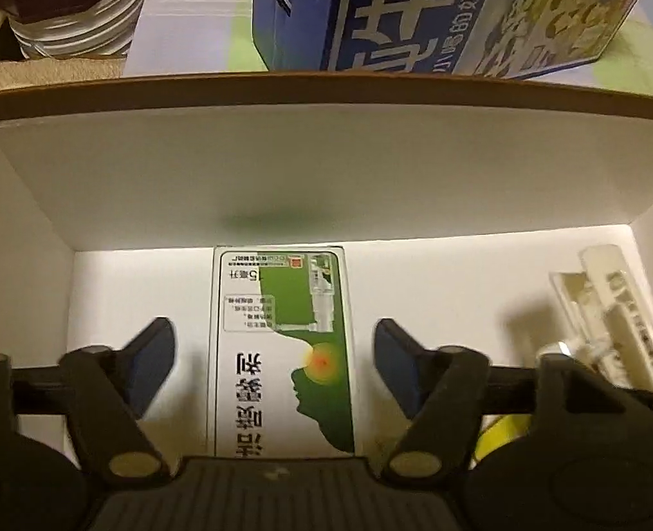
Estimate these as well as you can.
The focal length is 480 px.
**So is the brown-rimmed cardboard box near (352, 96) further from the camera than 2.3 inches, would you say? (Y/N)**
Y

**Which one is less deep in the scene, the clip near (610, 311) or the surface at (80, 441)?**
surface at (80, 441)

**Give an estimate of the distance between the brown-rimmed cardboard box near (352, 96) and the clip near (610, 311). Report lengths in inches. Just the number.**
4.8

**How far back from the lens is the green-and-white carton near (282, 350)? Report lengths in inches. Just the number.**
7.1

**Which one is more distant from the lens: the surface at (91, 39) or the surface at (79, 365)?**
surface at (91, 39)

